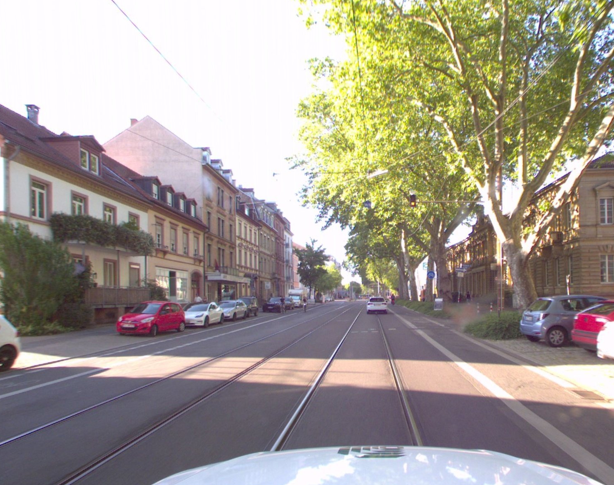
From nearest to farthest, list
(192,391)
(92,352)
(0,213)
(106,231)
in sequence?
(192,391), (92,352), (0,213), (106,231)

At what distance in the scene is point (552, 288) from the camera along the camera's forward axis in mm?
31749

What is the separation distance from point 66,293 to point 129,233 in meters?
6.13

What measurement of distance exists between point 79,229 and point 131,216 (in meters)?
7.43

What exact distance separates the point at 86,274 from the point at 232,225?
2982 centimetres

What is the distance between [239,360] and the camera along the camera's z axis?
9.70 metres

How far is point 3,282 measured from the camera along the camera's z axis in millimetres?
18467

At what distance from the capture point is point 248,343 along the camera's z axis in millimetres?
13597

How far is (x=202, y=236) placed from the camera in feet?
136

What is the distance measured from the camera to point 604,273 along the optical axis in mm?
27079

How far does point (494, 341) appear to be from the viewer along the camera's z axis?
12.4 meters

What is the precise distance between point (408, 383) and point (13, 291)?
1831cm

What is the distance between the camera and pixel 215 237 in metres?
44.9

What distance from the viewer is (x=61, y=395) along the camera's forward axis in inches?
274

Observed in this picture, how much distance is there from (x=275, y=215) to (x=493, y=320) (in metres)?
62.7

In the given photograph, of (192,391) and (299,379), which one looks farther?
(299,379)

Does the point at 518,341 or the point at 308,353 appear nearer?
the point at 308,353

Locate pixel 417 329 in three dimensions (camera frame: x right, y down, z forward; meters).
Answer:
(4.81, 3.71, 16.65)

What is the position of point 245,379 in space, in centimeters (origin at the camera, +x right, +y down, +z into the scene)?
(-110, 250, 746)

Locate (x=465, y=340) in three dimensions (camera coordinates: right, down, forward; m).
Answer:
(5.41, 3.27, 12.85)

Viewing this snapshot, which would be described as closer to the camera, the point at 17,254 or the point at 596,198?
the point at 17,254

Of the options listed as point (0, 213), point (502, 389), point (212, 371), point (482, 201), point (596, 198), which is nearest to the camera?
point (502, 389)

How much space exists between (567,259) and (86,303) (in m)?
32.6
